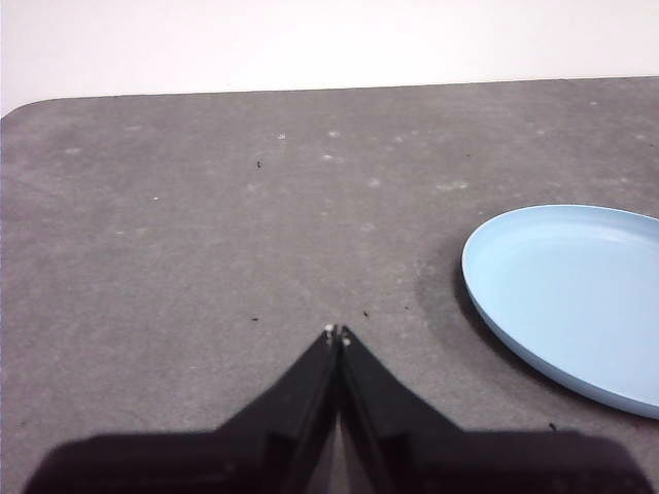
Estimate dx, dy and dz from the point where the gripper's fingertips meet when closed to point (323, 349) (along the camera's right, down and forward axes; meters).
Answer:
(-0.004, -0.005, -0.011)

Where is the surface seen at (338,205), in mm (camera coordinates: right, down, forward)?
(1, -39, 429)

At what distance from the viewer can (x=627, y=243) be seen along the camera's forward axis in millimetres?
362

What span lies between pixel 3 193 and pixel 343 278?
1.129 feet

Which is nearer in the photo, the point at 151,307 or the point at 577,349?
the point at 577,349

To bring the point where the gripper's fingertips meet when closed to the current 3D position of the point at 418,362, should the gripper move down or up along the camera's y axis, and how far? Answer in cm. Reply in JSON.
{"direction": "down", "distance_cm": 3.8}

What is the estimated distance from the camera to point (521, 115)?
626 millimetres

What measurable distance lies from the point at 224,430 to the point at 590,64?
34.84 inches

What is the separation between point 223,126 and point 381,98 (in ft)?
0.786

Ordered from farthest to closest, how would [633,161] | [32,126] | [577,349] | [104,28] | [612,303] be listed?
[104,28], [32,126], [633,161], [612,303], [577,349]

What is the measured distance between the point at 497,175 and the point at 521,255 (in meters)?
0.151

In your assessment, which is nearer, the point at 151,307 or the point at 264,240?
the point at 151,307

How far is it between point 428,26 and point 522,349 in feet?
1.962

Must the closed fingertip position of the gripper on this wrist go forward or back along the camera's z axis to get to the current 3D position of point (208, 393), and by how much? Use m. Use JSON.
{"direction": "forward", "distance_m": 0.132}

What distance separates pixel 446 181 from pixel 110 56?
1.721 ft

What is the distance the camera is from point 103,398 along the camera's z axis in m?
0.252

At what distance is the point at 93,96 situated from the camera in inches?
27.57

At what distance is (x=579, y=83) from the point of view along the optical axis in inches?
29.56

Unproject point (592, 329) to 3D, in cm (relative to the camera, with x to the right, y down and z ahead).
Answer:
(15.8, 5.1, 29.1)

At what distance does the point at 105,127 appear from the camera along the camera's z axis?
1.953 ft

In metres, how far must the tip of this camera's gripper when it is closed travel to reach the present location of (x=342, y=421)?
0.016

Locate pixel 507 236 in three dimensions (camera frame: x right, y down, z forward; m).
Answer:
(0.131, -0.009, 0.362)

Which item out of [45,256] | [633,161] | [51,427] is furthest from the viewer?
[633,161]

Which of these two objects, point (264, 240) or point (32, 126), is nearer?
point (264, 240)

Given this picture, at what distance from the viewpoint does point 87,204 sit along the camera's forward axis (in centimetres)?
42.8

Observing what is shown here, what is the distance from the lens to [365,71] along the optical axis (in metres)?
0.733

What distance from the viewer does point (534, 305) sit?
12.22 inches
